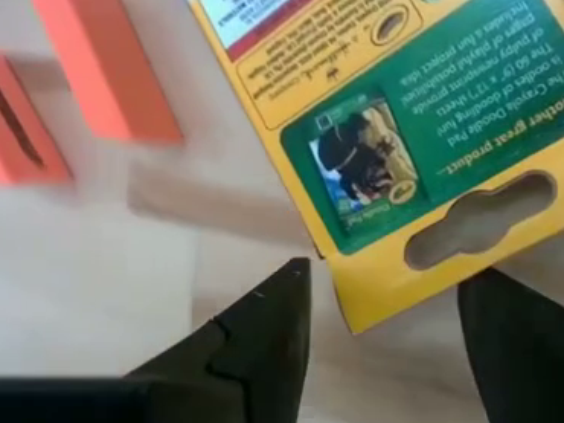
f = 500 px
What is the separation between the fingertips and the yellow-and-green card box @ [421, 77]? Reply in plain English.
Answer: Around 4.4 cm to the yellow-and-green card box @ [421, 77].
